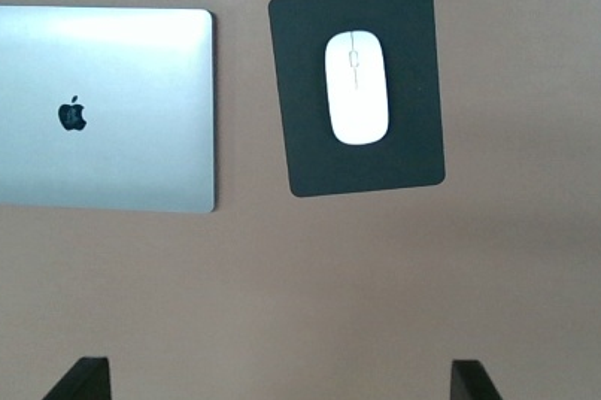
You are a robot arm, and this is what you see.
width across the white mouse (millimetres): 57
longest side of the white mouse (millimetres): 111
distance between the white mouse at [357, 82] and the silver laptop at [67, 105] (millimetres): 307
